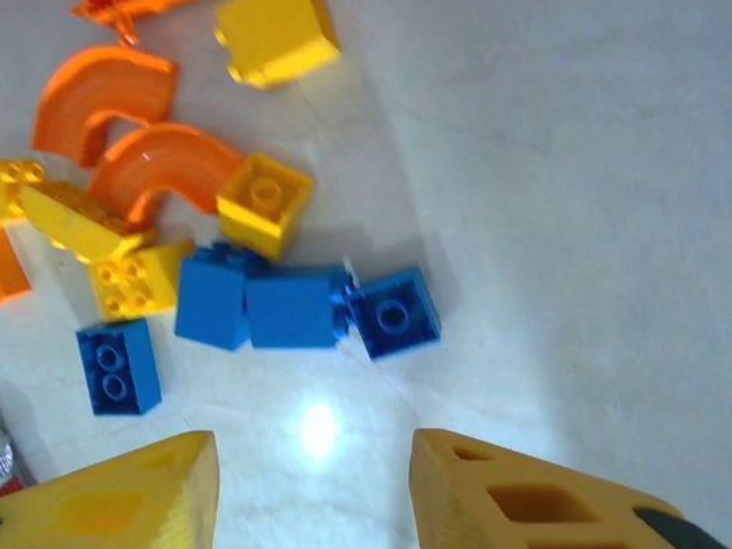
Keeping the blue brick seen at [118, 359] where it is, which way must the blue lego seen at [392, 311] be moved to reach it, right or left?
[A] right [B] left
[B]
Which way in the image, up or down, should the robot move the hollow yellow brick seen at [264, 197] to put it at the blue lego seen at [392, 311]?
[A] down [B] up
[A]
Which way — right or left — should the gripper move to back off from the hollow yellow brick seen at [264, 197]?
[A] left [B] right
[B]
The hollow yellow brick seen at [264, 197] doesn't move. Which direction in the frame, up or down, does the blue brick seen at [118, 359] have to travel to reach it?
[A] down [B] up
[B]
